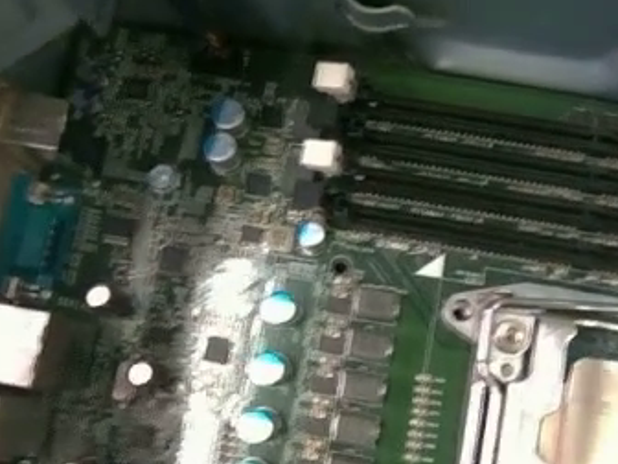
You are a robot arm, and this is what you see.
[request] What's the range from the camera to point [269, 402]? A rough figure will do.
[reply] The depth is 182 mm.
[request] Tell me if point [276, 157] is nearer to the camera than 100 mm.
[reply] Nope
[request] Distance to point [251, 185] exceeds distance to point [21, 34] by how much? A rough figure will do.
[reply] I'd say 45 mm.
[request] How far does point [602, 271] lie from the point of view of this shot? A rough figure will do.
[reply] 179 mm from the camera.
